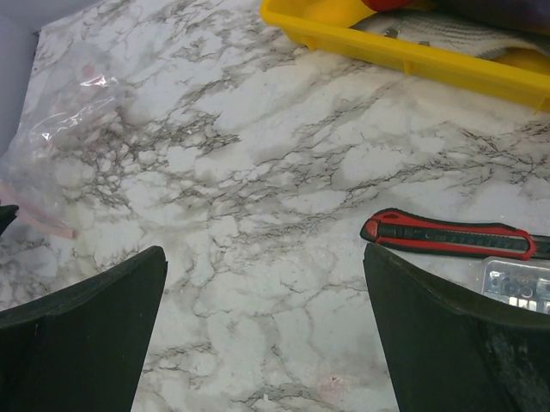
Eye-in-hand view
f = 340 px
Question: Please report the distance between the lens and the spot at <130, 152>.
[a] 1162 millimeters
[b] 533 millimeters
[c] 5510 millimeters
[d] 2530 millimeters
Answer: [b]

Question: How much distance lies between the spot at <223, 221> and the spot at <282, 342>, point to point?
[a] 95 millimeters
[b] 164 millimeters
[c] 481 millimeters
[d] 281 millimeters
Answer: [b]

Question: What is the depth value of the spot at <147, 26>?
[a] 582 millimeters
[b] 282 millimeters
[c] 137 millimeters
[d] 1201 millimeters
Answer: [a]

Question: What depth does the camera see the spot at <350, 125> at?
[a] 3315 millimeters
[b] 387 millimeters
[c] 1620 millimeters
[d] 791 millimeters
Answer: [b]

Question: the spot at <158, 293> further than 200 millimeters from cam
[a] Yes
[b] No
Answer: [b]

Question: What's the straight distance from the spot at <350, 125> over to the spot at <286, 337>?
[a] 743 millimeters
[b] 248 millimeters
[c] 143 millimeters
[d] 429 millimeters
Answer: [b]

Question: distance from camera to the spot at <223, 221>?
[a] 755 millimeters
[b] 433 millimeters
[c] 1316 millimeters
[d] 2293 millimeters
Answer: [b]

